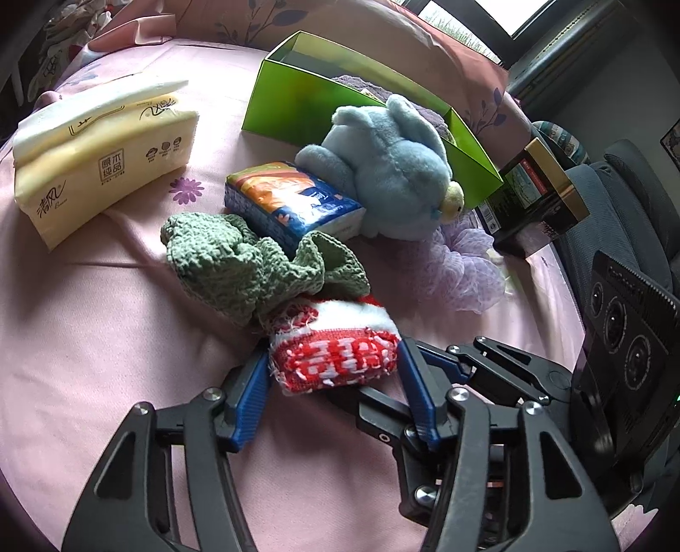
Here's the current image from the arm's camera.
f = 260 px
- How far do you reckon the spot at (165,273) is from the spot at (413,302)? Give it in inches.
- roughly 6.4 inches
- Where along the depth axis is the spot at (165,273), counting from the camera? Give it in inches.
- roughly 4.5 inches
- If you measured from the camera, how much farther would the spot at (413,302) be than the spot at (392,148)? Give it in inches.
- roughly 1.7 inches
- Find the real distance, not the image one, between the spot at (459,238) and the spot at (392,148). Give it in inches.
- roughly 4.2 inches
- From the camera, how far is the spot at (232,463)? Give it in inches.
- roughly 3.4 inches
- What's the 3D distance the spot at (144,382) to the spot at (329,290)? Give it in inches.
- roughly 3.9 inches
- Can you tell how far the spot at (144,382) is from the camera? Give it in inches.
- roughly 3.4 inches
